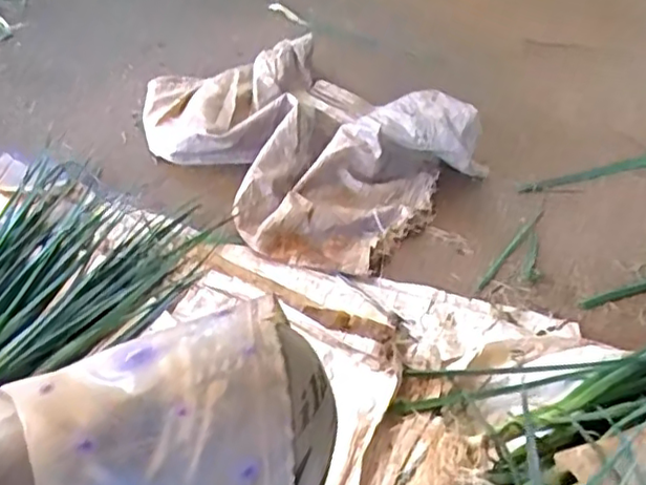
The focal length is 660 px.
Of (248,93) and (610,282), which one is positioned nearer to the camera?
(610,282)

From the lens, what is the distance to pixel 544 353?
85.5 centimetres

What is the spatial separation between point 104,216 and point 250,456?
0.784 metres

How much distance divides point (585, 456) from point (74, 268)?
691mm

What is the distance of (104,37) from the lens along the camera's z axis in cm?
166.7

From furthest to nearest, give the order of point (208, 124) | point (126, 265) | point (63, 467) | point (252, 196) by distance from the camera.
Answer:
point (208, 124)
point (252, 196)
point (126, 265)
point (63, 467)

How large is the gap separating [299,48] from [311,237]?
437 mm

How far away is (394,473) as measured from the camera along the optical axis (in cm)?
72.9

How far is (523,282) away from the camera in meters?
0.973

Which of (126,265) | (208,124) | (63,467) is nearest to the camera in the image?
(63,467)

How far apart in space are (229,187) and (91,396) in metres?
0.758

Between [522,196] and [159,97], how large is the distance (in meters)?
0.688

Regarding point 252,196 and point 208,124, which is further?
point 208,124

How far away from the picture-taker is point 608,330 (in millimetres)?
960

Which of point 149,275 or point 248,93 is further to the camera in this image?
point 248,93

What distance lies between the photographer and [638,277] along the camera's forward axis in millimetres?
1030

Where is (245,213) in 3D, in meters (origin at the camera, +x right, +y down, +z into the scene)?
(-0.120, -0.045, 1.015)

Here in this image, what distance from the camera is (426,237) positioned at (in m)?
1.014

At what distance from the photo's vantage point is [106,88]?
4.309ft

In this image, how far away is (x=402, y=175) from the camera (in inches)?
40.95

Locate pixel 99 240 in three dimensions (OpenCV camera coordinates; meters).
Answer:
(-0.338, -0.002, 0.974)

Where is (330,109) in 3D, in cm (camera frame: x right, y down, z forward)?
(1.3, -23.4, 116.0)

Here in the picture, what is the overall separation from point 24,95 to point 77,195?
400 mm
